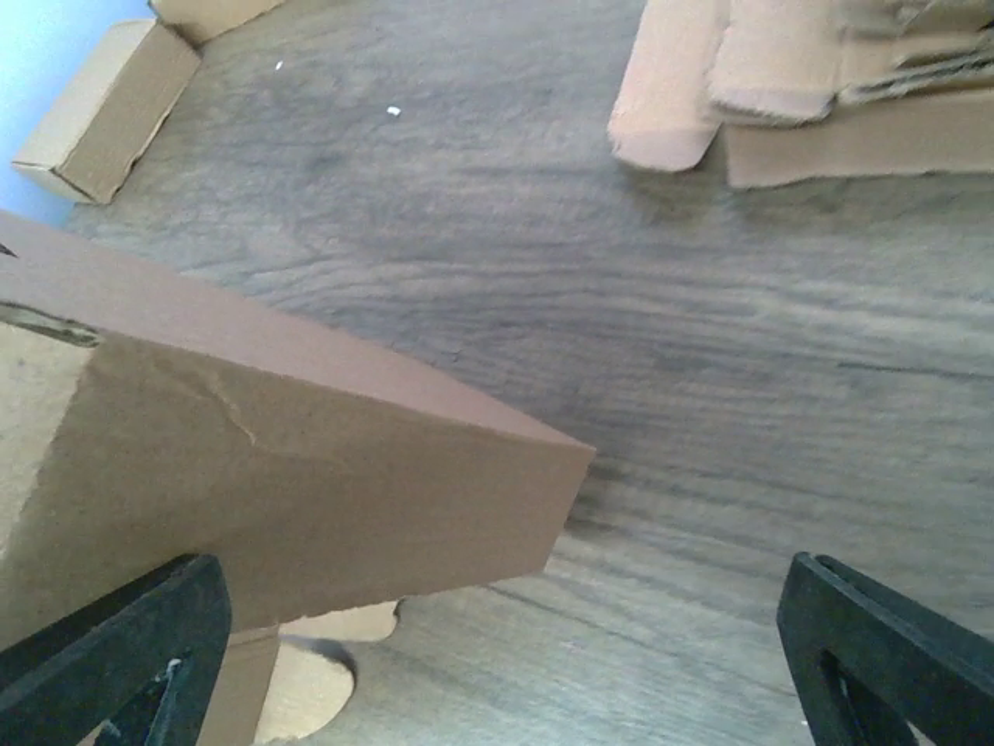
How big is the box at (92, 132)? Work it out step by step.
True span: about 19.0 cm
Edges: (53, 191), (164, 28)
Span in pixels = sqrt((164 - 53)^2 + (191 - 28)^2) = 197 px
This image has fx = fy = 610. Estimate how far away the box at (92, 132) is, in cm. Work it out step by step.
Distance from the camera = focal length * true span / span in pixels = 610 * 19.0 / 197 = 58.8 cm
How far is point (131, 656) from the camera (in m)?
0.075
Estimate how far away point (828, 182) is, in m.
0.272
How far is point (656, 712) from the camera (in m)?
0.217
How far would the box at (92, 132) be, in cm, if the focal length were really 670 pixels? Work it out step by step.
Distance from the camera = focal length * true span / span in pixels = 670 * 19.0 / 197 = 64.6 cm
